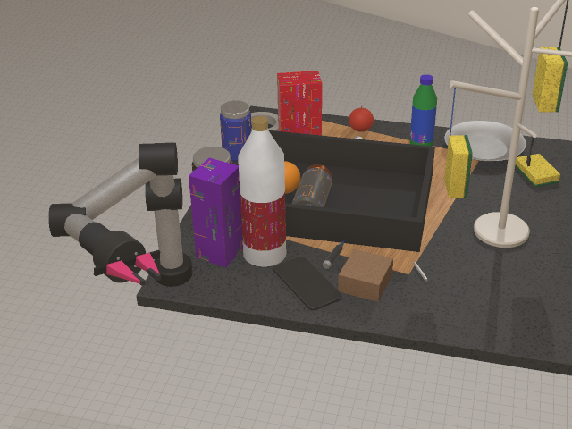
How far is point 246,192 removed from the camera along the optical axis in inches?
67.22

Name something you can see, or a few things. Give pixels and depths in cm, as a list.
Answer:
- bottle (424,113): 210.4 cm

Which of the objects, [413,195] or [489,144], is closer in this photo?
[413,195]

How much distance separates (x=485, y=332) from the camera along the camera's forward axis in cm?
162.7

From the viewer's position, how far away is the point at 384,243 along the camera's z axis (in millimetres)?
1832

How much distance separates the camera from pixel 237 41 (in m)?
4.547

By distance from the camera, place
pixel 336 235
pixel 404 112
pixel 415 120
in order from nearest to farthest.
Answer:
pixel 336 235, pixel 415 120, pixel 404 112

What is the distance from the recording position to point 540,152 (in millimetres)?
2138

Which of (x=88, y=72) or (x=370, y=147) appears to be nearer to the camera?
(x=370, y=147)

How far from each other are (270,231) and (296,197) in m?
0.161

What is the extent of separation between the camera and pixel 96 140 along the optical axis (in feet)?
12.311

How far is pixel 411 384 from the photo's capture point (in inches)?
101.58

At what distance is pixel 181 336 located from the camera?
9.063 feet

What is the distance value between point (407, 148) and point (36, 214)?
1.769 meters

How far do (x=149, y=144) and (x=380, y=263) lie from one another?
49.9 centimetres

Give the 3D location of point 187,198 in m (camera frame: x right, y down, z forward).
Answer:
(-0.374, -0.059, 3.384)

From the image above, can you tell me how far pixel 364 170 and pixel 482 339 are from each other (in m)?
0.594

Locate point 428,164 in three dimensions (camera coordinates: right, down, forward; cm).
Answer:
(31.2, -10.9, 195.8)
